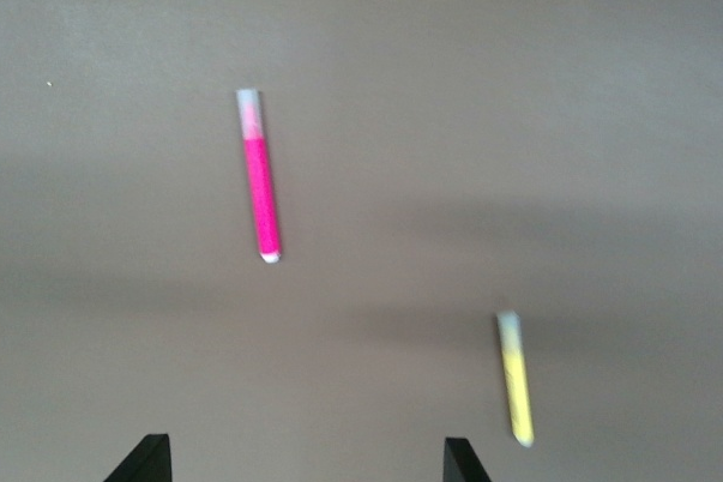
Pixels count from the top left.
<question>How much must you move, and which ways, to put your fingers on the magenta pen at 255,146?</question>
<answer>Roughly 5.3 cm left, 13.8 cm up and 20.7 cm forward.</answer>
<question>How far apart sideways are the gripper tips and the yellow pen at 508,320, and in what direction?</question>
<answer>Around 15.7 cm right.</answer>
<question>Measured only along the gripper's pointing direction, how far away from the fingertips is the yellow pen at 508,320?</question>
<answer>Around 23.5 cm to go.</answer>
